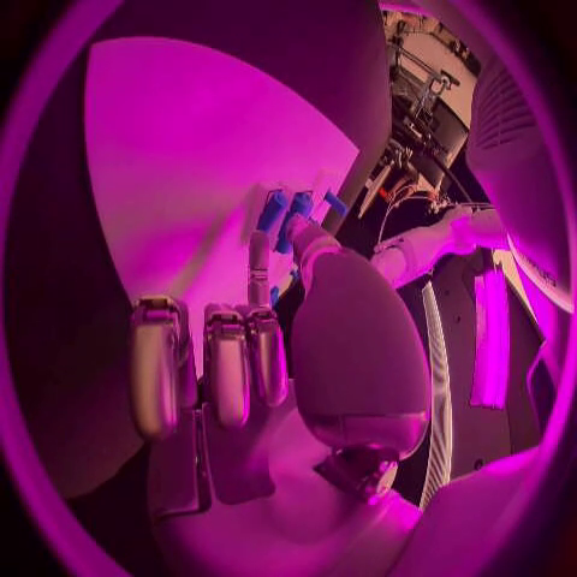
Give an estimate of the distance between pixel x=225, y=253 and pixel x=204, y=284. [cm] The vector from pixel x=225, y=253 to pixel x=204, y=284 has a length of 3.2 centimetres.
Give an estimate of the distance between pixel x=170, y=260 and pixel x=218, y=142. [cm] The vector from pixel x=170, y=260 to pixel x=218, y=142 has a length of 7.1 centimetres.
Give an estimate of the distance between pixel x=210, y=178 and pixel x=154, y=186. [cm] The vector from pixel x=210, y=178 to pixel x=154, y=186 has a length of 3.7 centimetres.
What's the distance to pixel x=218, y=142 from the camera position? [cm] Pixel x=218, y=142 appears at a camera distance of 7.7 centimetres.
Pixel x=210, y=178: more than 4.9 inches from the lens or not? no
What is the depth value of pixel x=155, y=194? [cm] Pixel x=155, y=194 sits 6.4 centimetres from the camera.
